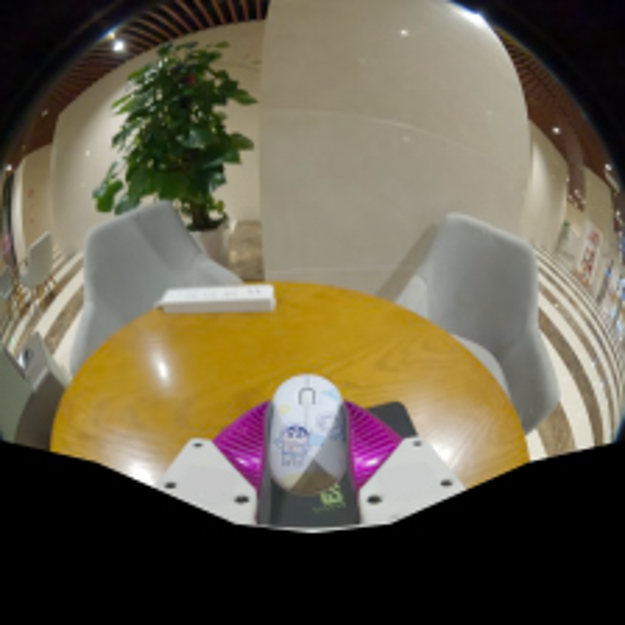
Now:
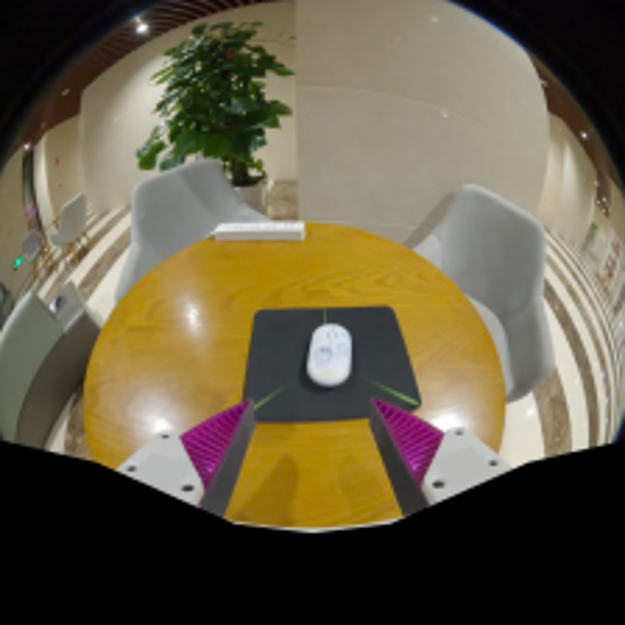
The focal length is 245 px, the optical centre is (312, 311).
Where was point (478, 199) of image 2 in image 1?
[464, 229]
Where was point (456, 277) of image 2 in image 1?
[444, 319]
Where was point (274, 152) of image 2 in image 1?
[236, 190]
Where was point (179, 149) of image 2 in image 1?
[135, 190]
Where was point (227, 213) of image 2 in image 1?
[184, 265]
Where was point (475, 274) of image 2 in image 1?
[464, 313]
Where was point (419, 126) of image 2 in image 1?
[397, 152]
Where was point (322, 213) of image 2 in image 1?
[290, 261]
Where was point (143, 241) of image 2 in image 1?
[97, 299]
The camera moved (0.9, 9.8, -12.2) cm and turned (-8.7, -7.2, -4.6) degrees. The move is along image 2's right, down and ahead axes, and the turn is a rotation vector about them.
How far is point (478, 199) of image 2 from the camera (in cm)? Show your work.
Match in image 1: (464, 229)
Lens distortion: too large to triangulate
Estimated depth ≈ 76.2 cm
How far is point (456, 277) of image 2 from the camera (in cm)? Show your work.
Match in image 1: (444, 319)
Lens distortion: too large to triangulate
Estimated depth ≈ 93.9 cm
